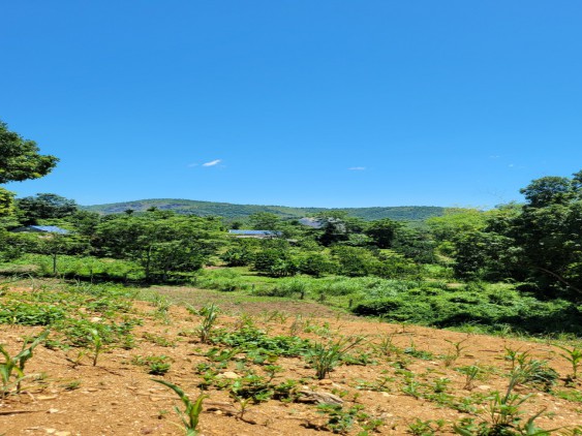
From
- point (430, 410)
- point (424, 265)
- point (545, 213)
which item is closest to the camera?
point (430, 410)

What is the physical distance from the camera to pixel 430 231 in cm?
4769

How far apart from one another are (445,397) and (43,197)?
2531 inches

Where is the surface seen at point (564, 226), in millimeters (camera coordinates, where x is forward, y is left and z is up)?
(9171, -7076, -231)

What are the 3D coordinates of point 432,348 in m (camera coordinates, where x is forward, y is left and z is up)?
(5.45, -2.13, -1.96)

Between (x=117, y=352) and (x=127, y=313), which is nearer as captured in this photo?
(x=117, y=352)

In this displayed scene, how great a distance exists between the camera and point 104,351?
3697 millimetres

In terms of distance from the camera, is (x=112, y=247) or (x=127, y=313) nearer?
(x=127, y=313)

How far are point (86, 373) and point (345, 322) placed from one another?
5.59m

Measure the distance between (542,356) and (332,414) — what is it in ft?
13.3

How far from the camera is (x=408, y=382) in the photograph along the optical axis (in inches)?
143

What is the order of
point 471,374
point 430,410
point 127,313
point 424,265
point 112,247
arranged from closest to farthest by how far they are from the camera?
1. point 430,410
2. point 471,374
3. point 127,313
4. point 112,247
5. point 424,265

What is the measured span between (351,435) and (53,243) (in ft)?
63.3

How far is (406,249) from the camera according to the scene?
3186cm

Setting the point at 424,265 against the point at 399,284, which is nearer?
the point at 399,284

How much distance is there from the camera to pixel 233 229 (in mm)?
64864

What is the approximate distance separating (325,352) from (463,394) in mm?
1383

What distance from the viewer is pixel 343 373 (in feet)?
12.6

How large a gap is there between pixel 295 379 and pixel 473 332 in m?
6.57

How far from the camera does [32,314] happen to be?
462 cm

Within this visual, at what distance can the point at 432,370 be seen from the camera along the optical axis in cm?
414

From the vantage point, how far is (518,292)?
1350 centimetres

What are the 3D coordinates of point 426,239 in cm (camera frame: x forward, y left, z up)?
(4287, -1598, -251)
